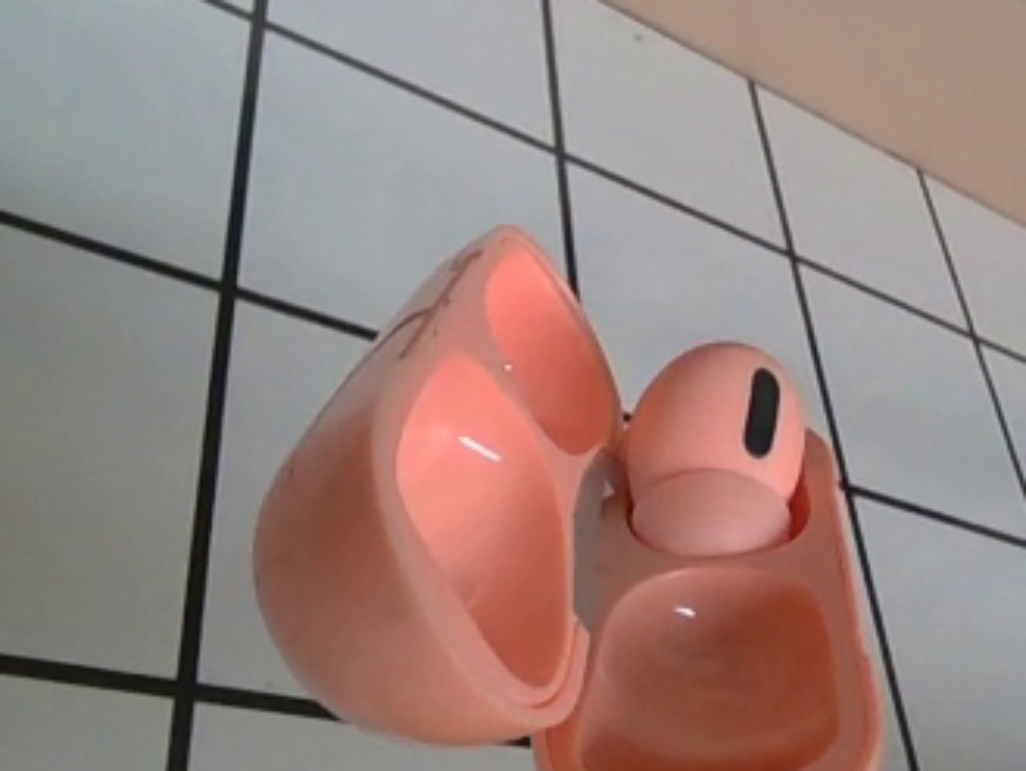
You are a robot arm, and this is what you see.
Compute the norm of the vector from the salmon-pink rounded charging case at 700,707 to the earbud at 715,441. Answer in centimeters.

2.3 centimeters

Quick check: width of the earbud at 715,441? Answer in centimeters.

1.5 centimeters

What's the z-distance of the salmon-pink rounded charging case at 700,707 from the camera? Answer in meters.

0.082 meters

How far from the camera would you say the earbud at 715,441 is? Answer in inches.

3.8 inches

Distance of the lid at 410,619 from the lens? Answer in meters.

0.063 meters

